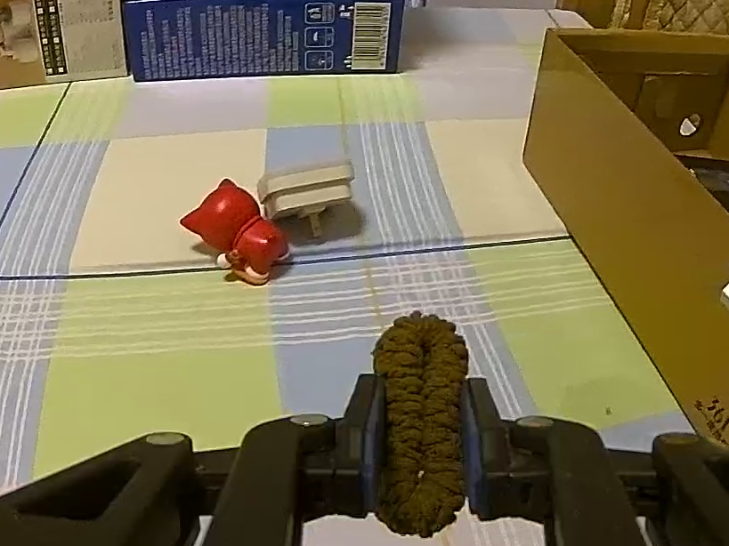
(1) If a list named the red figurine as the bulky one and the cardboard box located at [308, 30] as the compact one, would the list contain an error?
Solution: Yes.
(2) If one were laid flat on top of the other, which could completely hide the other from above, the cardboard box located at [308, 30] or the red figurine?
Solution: The cardboard box.
